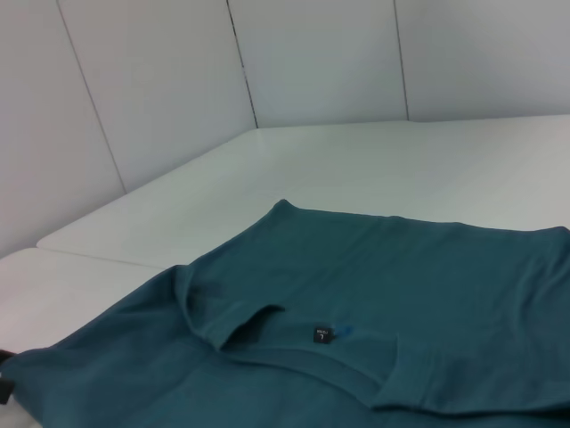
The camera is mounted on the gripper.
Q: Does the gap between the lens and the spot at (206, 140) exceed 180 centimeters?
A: nope
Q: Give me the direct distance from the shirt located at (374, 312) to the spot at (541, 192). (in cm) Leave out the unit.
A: 29.2
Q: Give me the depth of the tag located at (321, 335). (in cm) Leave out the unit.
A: 46.8
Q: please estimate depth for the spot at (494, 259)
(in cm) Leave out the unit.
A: 52.6
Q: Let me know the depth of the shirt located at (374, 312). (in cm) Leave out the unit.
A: 48.8
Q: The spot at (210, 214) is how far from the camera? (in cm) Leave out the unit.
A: 82.3
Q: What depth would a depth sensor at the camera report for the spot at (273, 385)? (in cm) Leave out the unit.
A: 42.2
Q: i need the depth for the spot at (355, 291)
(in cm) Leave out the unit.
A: 52.7
